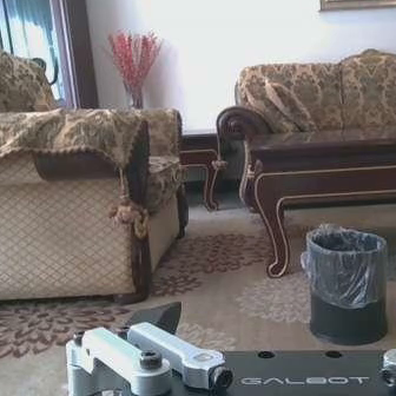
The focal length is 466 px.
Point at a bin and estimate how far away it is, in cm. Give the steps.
Pixel: (347, 284)
Opposite edges: (309, 284), (386, 284)
Span in pixels = 386 - 309 = 77 px
True span: about 20.5 cm
Distance = focal length * true span / span in pixels = 466 * 20.5 / 77 = 124.1 cm
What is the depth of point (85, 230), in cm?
150.8
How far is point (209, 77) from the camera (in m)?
3.61
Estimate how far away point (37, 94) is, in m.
1.96
